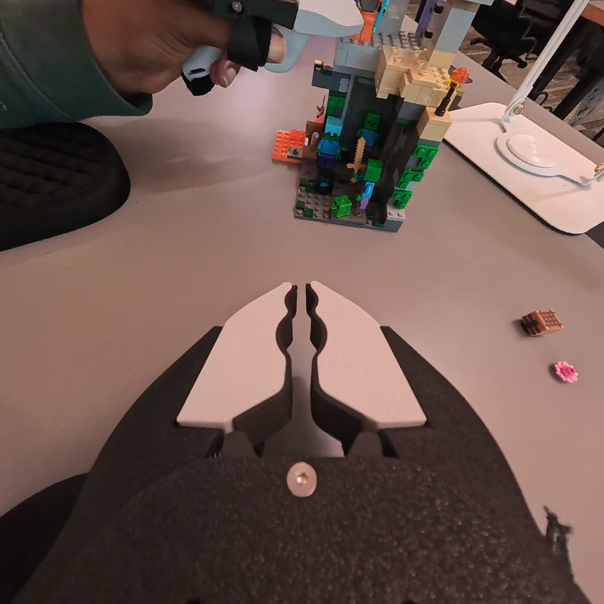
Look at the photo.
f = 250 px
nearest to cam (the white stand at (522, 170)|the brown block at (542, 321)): brown block
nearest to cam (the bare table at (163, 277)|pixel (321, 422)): pixel (321, 422)
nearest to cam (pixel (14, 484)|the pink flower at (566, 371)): pixel (14, 484)
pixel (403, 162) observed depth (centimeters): 19.6
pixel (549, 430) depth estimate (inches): 6.6
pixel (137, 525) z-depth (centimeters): 4.4
